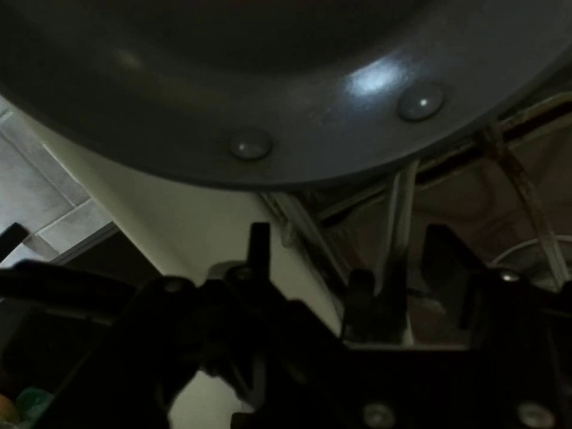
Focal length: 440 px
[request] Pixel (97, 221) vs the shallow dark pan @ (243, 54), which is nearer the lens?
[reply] Of pixel (97, 221) and the shallow dark pan @ (243, 54), the shallower in depth is the shallow dark pan @ (243, 54).
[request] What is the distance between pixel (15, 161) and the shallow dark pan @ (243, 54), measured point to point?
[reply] A string stretched from pixel (15, 161) to the shallow dark pan @ (243, 54) would measure 127.8 cm.
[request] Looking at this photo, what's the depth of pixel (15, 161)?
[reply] Pixel (15, 161) appears at a camera distance of 119.1 cm.
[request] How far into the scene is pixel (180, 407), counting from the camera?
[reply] Measured from the camera, pixel (180, 407) is 56.7 cm away.
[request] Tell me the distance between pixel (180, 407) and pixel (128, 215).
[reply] The actual distance between pixel (180, 407) and pixel (128, 215) is close to 42.9 cm.
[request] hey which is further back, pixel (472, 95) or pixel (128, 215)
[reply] Between pixel (472, 95) and pixel (128, 215), the one lying at greater depth is pixel (128, 215).
